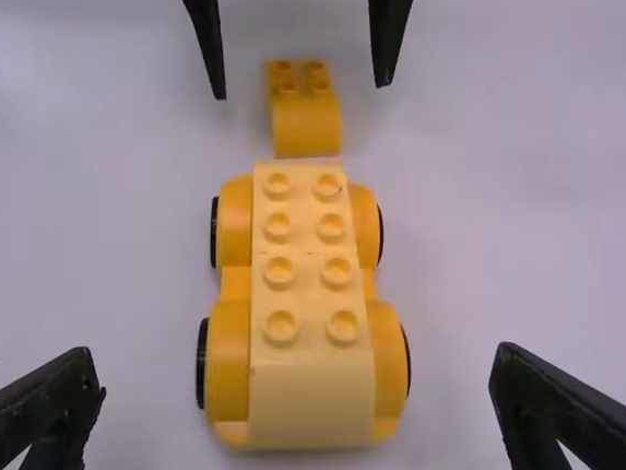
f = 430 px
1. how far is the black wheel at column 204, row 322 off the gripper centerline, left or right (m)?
0.026 metres to the left
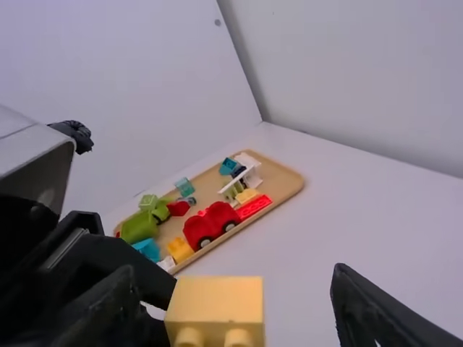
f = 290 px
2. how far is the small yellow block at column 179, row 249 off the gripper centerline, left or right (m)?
0.091 metres to the left
